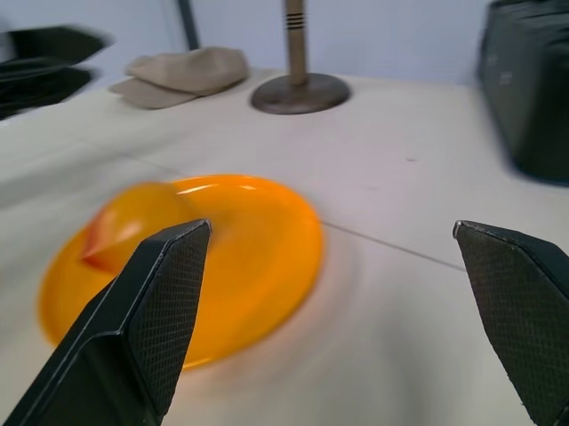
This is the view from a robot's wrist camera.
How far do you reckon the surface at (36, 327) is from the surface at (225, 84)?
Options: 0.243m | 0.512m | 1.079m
0.512m
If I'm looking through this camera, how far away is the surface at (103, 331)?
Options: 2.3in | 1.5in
2.3in
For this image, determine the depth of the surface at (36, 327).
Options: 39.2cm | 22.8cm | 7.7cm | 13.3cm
22.8cm
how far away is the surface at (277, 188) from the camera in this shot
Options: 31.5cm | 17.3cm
31.5cm
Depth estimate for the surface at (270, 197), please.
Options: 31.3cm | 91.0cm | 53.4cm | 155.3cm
31.3cm
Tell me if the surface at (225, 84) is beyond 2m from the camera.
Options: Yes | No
No
